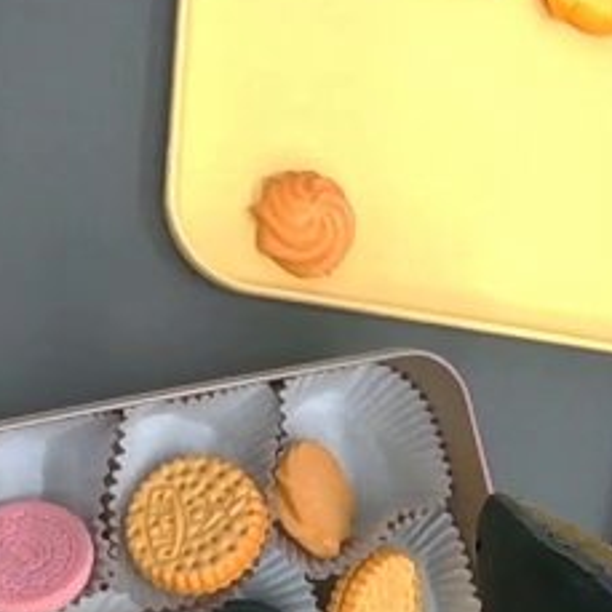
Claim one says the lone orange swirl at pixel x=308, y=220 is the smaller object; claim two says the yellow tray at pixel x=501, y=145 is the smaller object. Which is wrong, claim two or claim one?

Claim two.

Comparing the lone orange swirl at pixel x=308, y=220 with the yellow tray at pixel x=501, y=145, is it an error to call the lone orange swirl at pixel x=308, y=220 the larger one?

Yes.

